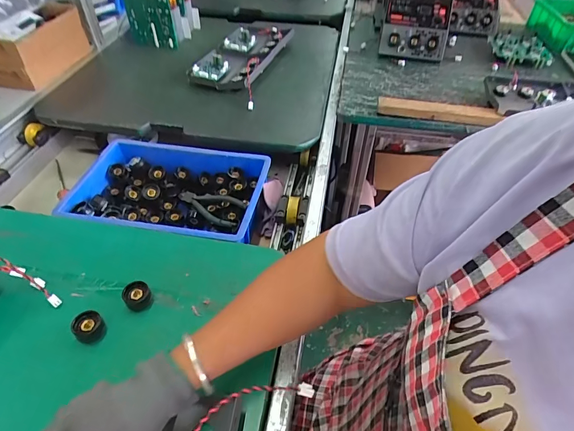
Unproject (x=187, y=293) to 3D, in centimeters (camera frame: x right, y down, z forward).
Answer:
(-12.3, 9.7, 45.6)

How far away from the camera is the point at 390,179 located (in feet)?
3.764

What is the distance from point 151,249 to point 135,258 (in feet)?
0.077

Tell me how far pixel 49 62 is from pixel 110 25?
363 mm

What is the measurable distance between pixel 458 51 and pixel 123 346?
0.996 m

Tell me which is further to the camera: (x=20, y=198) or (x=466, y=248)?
(x=20, y=198)

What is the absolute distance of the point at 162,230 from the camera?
53.1 centimetres

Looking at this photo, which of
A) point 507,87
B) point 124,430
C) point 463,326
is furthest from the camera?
point 507,87

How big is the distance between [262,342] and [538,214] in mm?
247

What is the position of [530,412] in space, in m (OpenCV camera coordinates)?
(0.127, 0.103, 0.191)

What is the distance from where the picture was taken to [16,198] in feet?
2.329

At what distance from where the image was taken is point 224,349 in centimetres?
33.9

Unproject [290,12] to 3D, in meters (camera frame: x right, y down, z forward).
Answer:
(0.012, -0.646, 1.170)

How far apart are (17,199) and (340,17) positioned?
41.92 inches

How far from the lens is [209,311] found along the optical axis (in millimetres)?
440

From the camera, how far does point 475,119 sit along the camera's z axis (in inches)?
28.30

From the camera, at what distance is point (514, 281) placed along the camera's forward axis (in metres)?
0.211

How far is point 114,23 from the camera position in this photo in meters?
1.064

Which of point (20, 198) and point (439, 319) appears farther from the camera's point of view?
point (20, 198)

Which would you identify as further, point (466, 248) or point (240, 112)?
point (240, 112)

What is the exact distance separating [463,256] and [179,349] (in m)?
0.245

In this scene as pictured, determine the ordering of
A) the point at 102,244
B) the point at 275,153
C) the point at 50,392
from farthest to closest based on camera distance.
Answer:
the point at 275,153 → the point at 102,244 → the point at 50,392

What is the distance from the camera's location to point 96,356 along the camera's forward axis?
0.405 meters
